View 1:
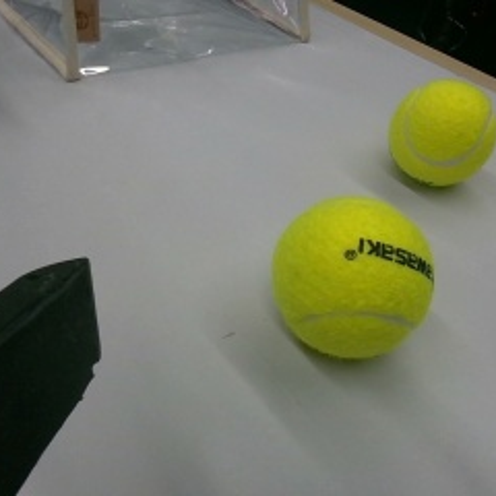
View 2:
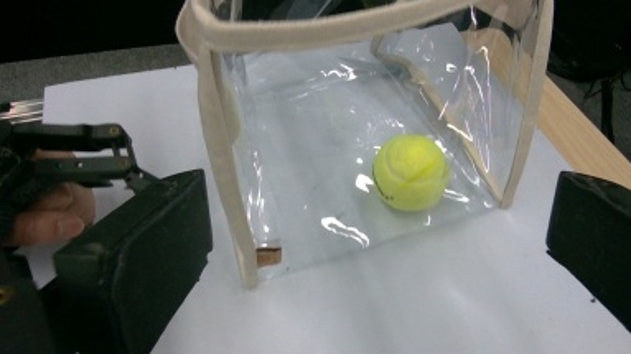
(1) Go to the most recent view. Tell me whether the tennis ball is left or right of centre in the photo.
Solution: right
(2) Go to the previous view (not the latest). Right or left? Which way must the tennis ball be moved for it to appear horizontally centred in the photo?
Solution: left
